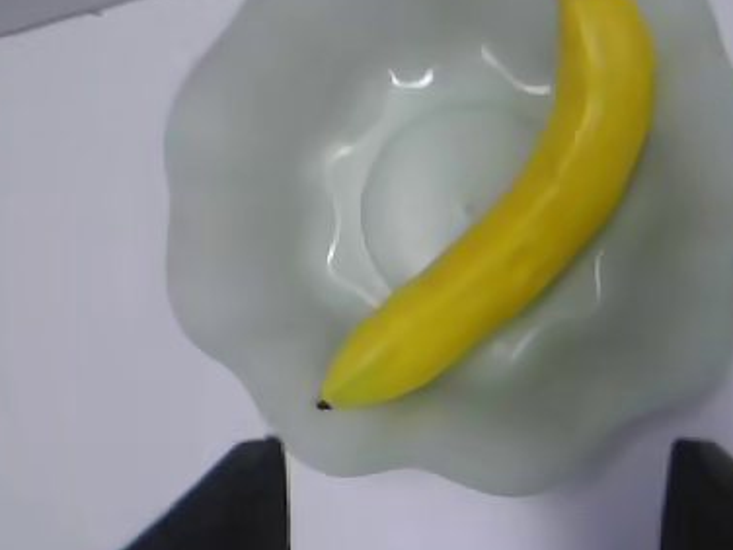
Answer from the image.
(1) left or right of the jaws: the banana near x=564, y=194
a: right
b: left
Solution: a
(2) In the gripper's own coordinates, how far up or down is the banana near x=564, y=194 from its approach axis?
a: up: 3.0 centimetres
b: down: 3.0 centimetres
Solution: b
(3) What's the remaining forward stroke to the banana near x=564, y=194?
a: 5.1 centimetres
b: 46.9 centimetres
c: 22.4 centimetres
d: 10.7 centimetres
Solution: c
